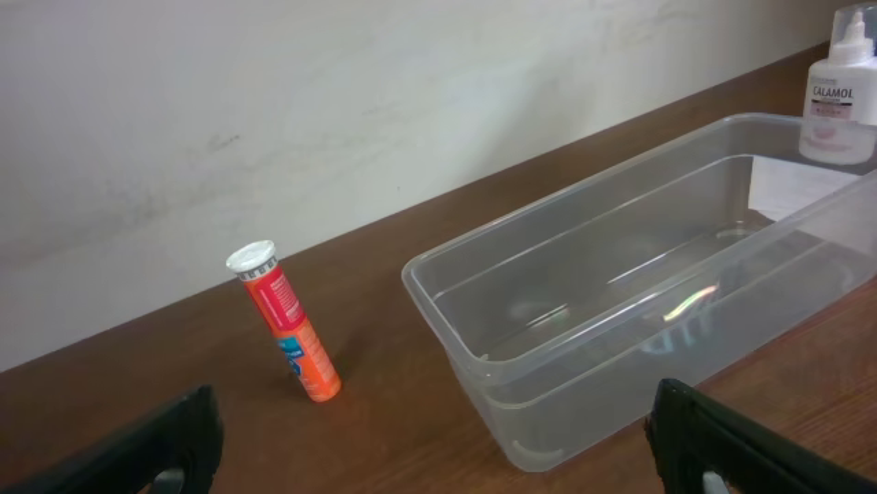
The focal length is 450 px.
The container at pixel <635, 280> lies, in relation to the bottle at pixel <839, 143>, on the left side of it in the image.
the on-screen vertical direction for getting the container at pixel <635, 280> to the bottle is up
